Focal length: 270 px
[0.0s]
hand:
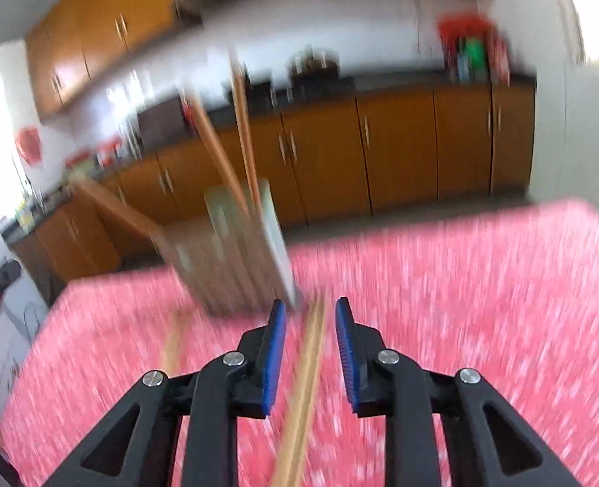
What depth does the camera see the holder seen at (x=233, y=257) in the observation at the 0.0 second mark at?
10.6 inches
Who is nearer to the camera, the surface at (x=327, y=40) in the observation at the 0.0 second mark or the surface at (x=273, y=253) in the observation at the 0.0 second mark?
the surface at (x=273, y=253) in the observation at the 0.0 second mark
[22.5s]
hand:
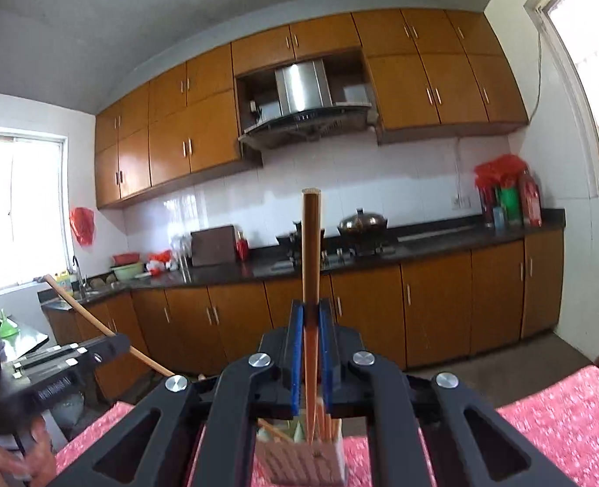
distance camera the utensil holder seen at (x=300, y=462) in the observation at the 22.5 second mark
11.5 inches
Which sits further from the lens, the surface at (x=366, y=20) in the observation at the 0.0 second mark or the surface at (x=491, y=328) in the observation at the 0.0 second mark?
the surface at (x=366, y=20) in the observation at the 0.0 second mark
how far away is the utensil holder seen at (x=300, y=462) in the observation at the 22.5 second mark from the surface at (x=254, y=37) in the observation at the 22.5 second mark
87.6 inches
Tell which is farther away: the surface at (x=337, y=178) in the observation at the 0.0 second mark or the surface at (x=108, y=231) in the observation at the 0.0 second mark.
the surface at (x=108, y=231) in the observation at the 0.0 second mark
